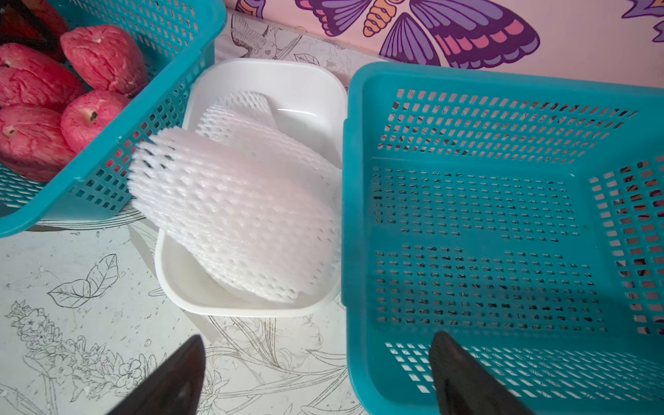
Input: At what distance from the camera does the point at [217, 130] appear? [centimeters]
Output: 21.5
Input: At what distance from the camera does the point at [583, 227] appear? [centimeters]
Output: 32.2
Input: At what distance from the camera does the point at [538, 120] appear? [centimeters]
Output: 27.7
